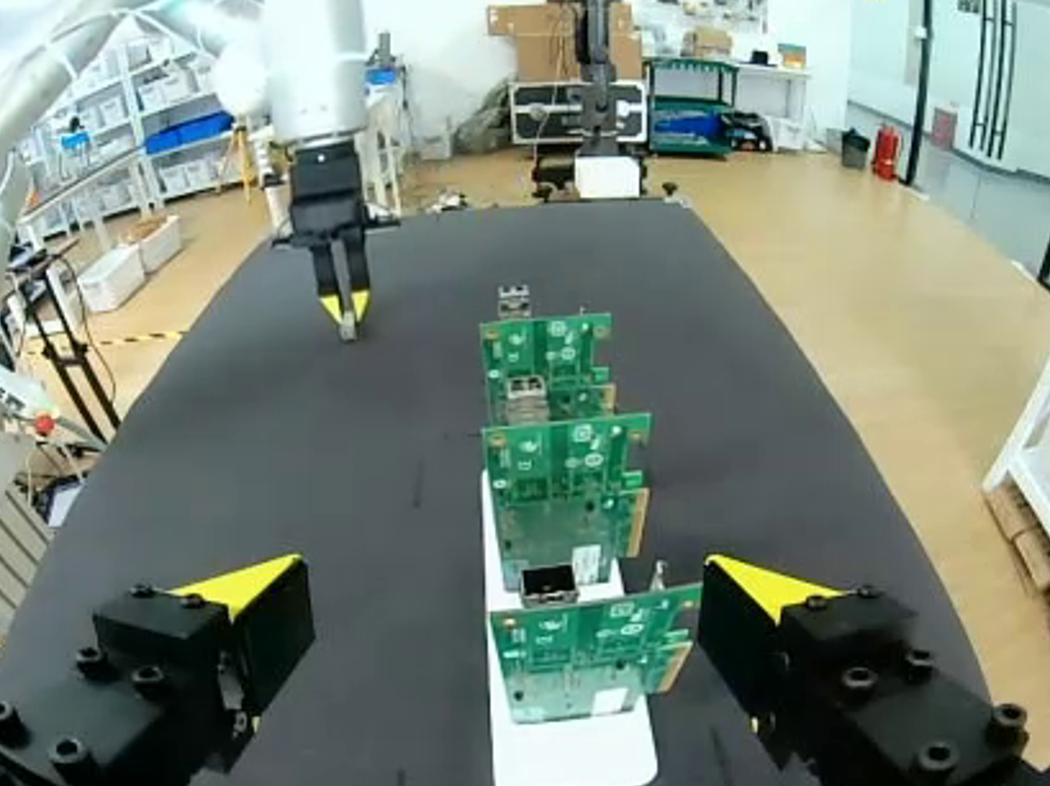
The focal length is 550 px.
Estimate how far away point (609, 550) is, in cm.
26.1
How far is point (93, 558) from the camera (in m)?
0.312
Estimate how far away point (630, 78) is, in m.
3.201
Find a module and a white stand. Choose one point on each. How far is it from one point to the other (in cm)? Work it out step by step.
Module: pixel (568, 497), depth ≈ 23.3 cm
White stand: pixel (602, 753), depth ≈ 21.5 cm
Offset across the image ≈ 13.2 cm
Depth offset = 23.3 − 21.5 = 1.8 cm
Distance = √(offset across the image² + depth offset²) = √(13.2² + 1.8²) = 13.3 cm
